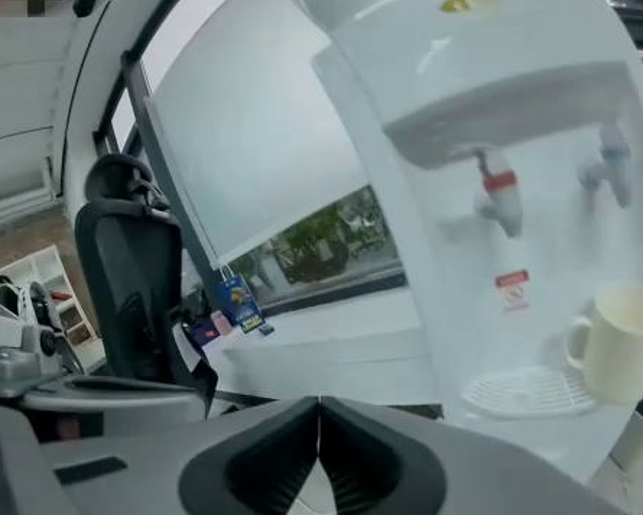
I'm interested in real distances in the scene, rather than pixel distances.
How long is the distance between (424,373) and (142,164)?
1092 millimetres

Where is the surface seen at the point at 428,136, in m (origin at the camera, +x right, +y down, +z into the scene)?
(0.092, -0.107, 0.172)

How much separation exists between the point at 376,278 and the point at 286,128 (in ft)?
2.354

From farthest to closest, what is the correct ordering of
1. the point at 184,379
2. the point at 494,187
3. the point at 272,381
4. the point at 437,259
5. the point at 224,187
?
the point at 224,187 → the point at 272,381 → the point at 184,379 → the point at 437,259 → the point at 494,187

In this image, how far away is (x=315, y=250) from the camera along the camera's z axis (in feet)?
3.428

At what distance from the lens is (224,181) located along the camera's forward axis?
107.1 centimetres

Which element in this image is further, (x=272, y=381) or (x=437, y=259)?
(x=272, y=381)

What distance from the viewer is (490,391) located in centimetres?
18.6

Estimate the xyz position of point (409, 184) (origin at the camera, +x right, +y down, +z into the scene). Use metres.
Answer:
(0.073, -0.062, 0.175)

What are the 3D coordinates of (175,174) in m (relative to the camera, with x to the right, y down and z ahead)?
(-0.887, -0.533, 1.175)

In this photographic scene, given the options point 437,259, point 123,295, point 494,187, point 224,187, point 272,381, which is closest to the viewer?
point 494,187

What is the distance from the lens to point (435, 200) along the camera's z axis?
0.192 m

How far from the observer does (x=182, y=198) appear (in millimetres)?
1192

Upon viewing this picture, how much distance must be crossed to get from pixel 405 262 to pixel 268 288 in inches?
46.47

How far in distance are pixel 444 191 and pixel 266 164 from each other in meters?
0.913

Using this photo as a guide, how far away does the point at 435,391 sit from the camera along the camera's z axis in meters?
0.517

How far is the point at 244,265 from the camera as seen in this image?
4.243 feet

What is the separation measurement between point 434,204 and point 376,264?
0.755 meters

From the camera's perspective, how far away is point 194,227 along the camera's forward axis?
1.218m

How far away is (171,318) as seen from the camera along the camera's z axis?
1.918 feet

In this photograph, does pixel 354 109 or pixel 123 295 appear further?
pixel 123 295

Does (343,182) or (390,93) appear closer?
(390,93)

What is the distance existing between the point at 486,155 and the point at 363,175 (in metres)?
0.719
